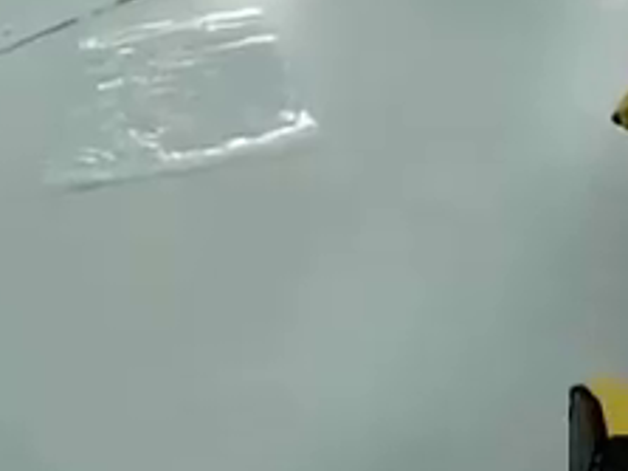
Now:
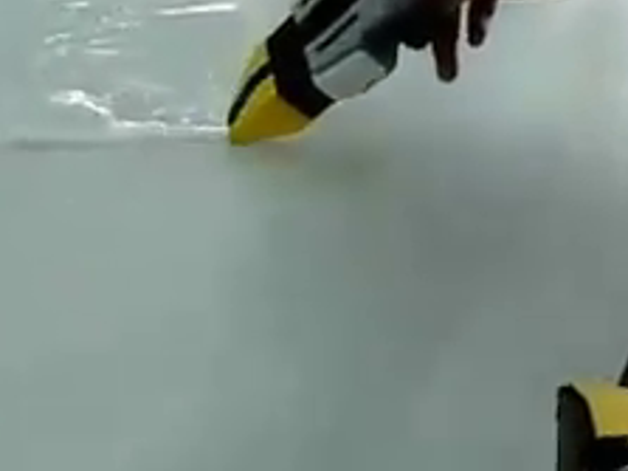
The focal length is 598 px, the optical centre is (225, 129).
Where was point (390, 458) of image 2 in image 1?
[437, 448]
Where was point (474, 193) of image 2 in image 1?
[512, 189]
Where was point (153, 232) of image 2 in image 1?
[204, 257]
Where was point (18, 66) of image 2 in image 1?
[69, 116]
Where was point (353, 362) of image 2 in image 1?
[398, 360]
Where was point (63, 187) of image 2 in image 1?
[117, 223]
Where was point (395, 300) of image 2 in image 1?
[438, 299]
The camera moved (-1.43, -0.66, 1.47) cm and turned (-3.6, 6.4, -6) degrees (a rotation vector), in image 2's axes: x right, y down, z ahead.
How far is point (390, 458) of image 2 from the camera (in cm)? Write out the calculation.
Same point in image 1: (437, 448)
Lens distortion: too large to triangulate
Estimated depth ≈ 17.9 cm
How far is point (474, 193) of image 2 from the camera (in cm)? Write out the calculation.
Same point in image 1: (512, 189)
Lens distortion: too large to triangulate
Estimated depth ≈ 29.8 cm
